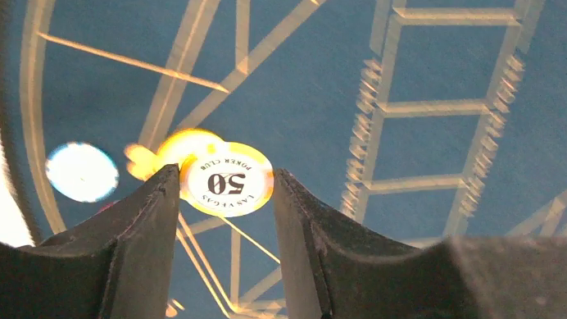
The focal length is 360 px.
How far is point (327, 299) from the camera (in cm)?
6.7
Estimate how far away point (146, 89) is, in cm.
21.6
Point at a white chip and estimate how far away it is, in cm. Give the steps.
Location: (80, 171)
Endpoints: (53, 151), (110, 194)
Apparent span = √((110 - 53)² + (194 - 151)²) = 71 px
Actual span ≈ 4.6 cm
Depth = focal length × actual span / apparent span = 360 × 4.6 / 71 = 23.3 cm
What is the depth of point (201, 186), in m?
0.143
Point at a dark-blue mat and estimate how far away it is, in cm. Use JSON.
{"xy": [383, 54], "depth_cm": 23.0}
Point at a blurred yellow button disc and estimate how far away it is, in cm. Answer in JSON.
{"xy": [182, 146], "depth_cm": 22.9}
